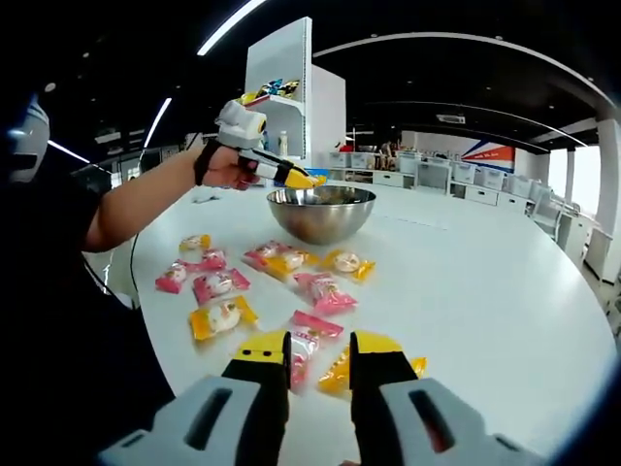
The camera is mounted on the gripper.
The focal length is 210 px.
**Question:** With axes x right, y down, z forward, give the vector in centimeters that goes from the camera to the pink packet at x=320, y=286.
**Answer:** 0.2, 6.0, 22.7

